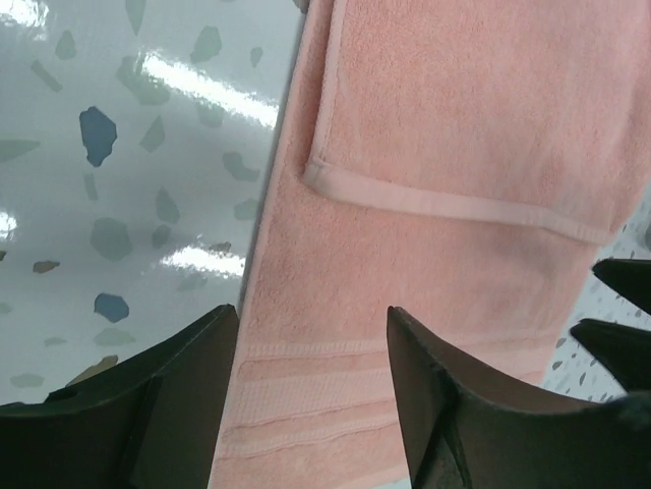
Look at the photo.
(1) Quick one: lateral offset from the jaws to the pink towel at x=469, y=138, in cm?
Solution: 9.7 cm right or so.
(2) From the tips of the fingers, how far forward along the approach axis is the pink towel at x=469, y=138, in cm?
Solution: Still 13.8 cm.
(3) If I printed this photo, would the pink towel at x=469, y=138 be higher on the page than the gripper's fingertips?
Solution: Yes.
